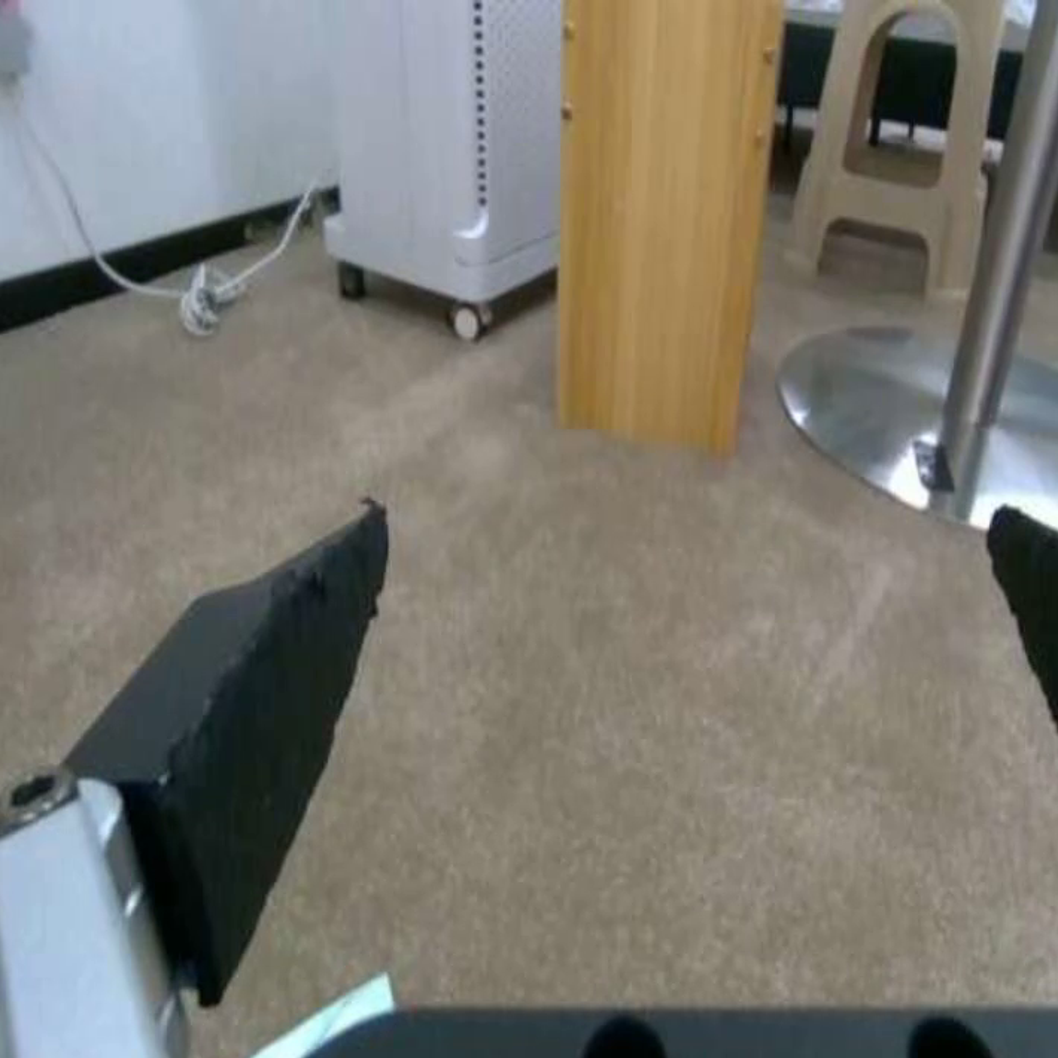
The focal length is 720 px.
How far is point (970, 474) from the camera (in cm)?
88.2
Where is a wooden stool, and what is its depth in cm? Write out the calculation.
Pixel: (897, 188)
Opposite edges: (817, 122), (982, 149)
Span in the image = sqrt((982 - 817)**2 + (149 - 122)**2) = 167 px
Physical span ~ 31.1 cm
Depth = focal length * physical span / span in the image = 720 * 31.1 / 167 = 134.1 cm
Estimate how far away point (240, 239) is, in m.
1.38
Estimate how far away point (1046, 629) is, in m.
0.11
